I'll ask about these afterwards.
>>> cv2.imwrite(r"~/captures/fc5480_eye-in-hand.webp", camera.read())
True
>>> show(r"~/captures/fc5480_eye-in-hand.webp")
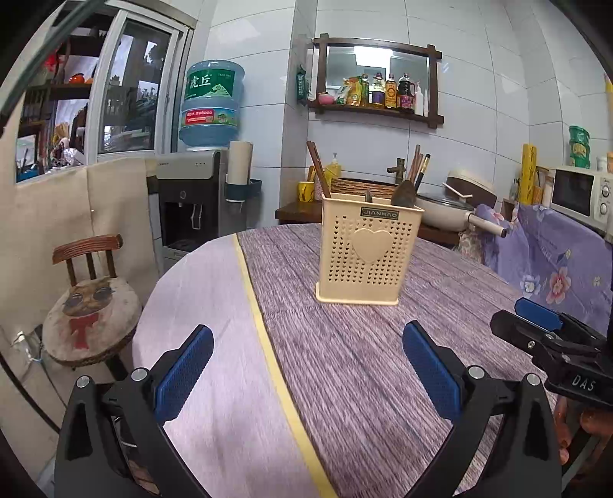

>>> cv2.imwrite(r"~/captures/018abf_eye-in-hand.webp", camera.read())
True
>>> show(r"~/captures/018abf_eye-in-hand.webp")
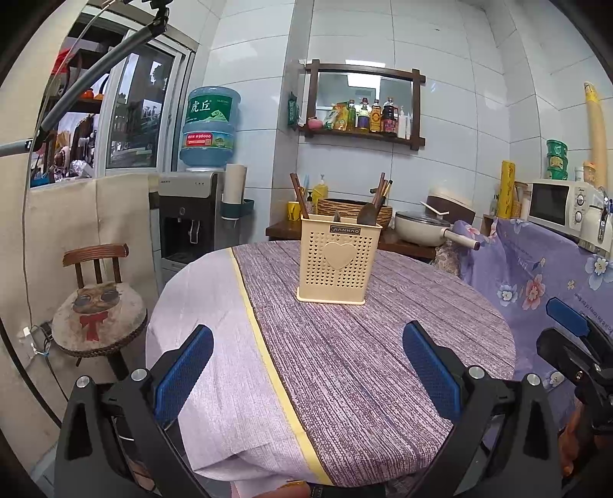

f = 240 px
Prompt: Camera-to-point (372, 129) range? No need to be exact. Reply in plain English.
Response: Looks like 119 cm.

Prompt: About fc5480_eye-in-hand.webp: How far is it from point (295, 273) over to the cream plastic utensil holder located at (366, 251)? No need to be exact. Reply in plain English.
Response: approx 16 cm

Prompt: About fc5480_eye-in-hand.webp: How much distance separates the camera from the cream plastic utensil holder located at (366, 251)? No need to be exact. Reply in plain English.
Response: 32 cm or so.

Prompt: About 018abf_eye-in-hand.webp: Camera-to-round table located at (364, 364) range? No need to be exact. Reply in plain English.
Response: 28 cm.

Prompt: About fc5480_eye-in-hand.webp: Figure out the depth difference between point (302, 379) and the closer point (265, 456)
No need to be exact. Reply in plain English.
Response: I'd say 8 cm.

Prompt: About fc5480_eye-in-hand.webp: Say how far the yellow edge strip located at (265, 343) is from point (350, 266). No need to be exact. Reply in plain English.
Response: roughly 16 cm

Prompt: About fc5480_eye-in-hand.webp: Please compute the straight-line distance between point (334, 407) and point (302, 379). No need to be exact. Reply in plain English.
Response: roughly 4 cm

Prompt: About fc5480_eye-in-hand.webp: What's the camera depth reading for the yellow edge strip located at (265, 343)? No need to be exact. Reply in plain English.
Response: Depth: 26 cm.

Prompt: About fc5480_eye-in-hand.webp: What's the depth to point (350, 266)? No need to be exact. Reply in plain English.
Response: Maybe 33 cm.

